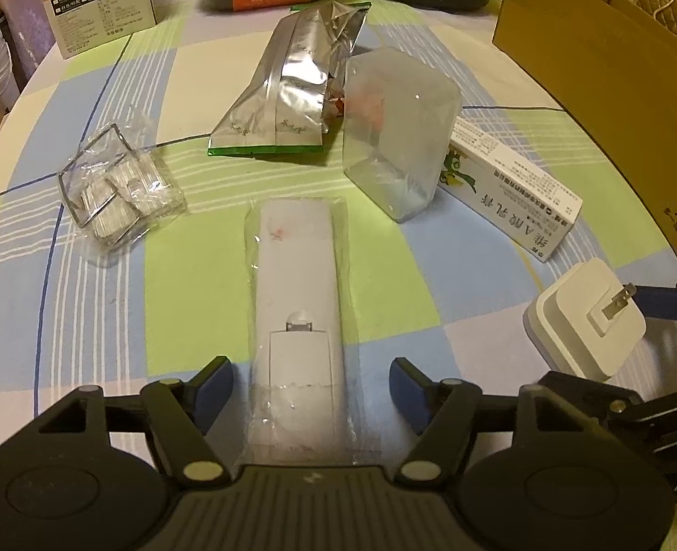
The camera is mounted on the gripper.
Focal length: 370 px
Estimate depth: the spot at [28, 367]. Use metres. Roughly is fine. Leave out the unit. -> 0.15
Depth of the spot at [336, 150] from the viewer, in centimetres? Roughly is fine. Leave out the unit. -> 24
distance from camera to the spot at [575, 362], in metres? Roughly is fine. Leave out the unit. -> 0.16
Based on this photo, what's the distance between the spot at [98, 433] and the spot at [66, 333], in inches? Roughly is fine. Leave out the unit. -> 5
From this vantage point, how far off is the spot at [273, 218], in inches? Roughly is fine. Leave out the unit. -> 7
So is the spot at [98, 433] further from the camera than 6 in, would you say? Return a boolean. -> False
